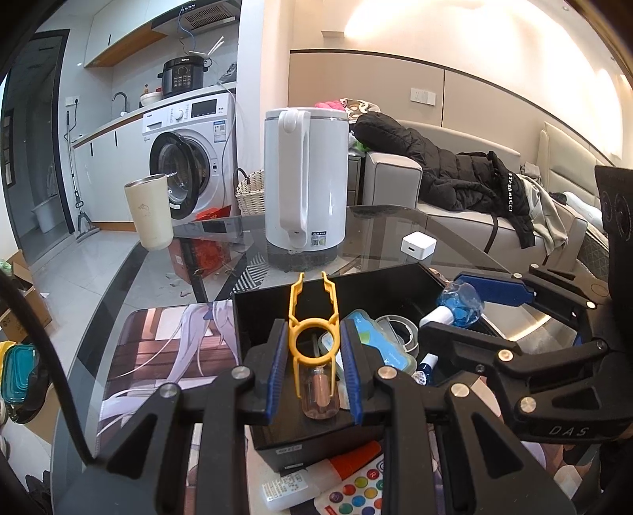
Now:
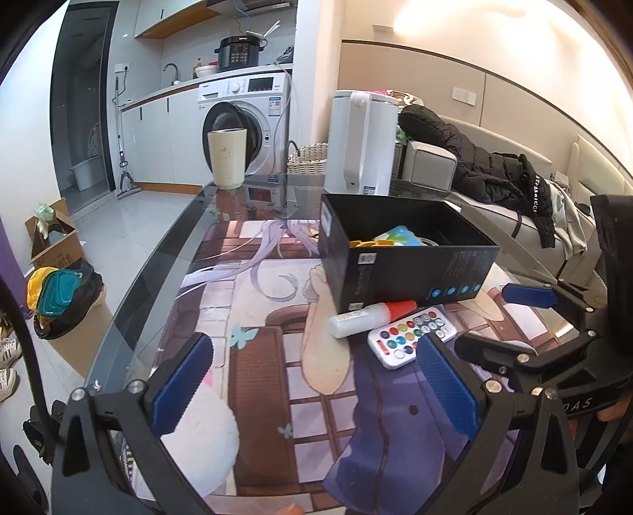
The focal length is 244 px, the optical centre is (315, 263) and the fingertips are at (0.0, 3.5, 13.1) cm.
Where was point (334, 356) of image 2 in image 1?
out of view
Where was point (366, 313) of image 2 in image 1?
[304, 486]
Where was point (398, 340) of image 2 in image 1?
[355, 502]
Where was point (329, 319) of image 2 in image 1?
[260, 487]
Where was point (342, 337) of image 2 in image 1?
[278, 508]
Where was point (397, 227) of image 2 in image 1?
[352, 313]
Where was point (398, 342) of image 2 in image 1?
[355, 504]
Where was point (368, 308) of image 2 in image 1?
[309, 473]
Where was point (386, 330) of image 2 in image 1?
[338, 490]
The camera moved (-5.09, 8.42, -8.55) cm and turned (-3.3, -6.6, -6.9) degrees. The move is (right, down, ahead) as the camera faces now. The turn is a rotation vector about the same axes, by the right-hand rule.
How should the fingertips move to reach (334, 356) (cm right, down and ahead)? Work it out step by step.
Match in image 1: out of view, so can't triangulate
Depth ≈ 18.2 cm
Right of the camera ≈ 1.5 cm
Down from the camera ≈ 7.3 cm
Offset = (right, down, depth) - fingertips = (1.5, 7.3, 18.2) - (0.0, 3.5, 13.1) = (1.5, 3.8, 5.1) cm
Between the fingers? no
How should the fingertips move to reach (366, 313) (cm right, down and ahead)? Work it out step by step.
Match in image 1: (304, 486)
Lens distortion: too large to triangulate
Depth ≈ 19.4 cm
Right of the camera = (x - centre x) * depth / focal length = (366 - 315) * 19.4 / 244 = 4.1 cm
Down from the camera = (y - centre y) * depth / focal length = (313 - 263) * 19.4 / 244 = 4.0 cm
Offset = (right, down, depth) - fingertips = (4.1, 4.0, 19.4) - (0.0, 3.5, 13.1) = (4.1, 0.5, 6.3) cm
Between the fingers? no
